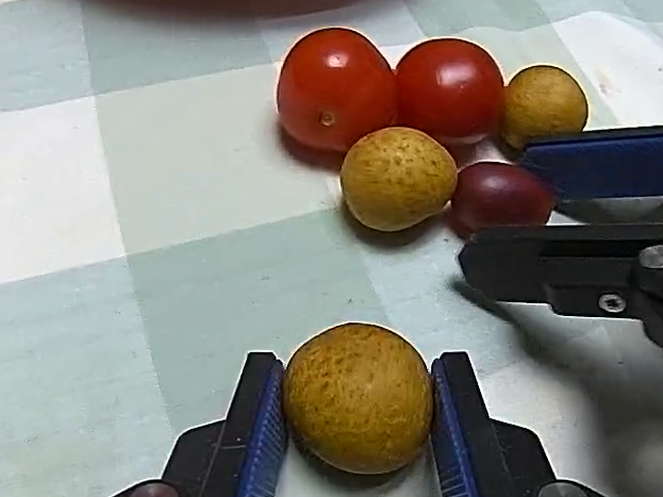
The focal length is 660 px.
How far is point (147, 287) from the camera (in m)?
0.141
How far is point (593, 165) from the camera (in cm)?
16.2
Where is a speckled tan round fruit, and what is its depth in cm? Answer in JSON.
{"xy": [358, 399], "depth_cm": 10.5}
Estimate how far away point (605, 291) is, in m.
0.124
